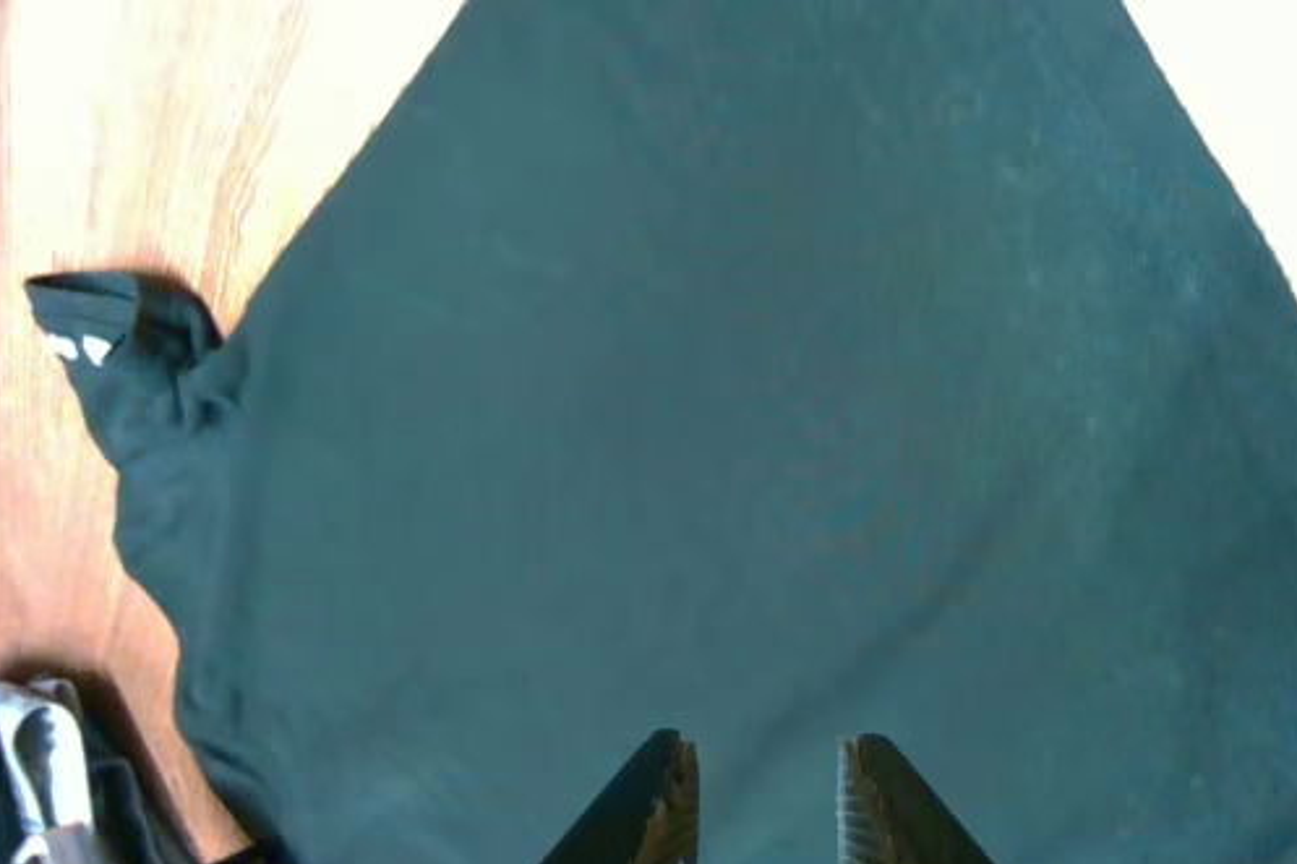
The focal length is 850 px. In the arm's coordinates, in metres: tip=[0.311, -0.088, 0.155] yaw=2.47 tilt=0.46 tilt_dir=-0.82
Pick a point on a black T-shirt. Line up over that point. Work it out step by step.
Black T-shirt: pixel (763, 416)
Spot straight below the gripper: (1033, 403)
Offset right in the picture ≈ -0.084 m
Offset up in the picture ≈ -0.017 m
Picture right, in the arm's axes = (cos(yaw), sin(yaw)) = (cos(2.47), sin(2.47)) = (-0.783, 0.622)
Picture up, in the arm's axes = (-sin(yaw), cos(yaw)) = (-0.622, -0.783)
Move = offset right · picture right + offset up · picture up = -0.084 · (-0.783, 0.622) + (-0.017) · (-0.622, -0.783) = (0.076, -0.039) m
Goal = tip + move = (0.311, -0.088) + (0.076, -0.039) = (0.387, -0.127) m
Length of the move = √(0.076² + (-0.039)²) = 0.085 m
Lined up already (within 0.02 m)? 0.085 ≥ 0.02, so no
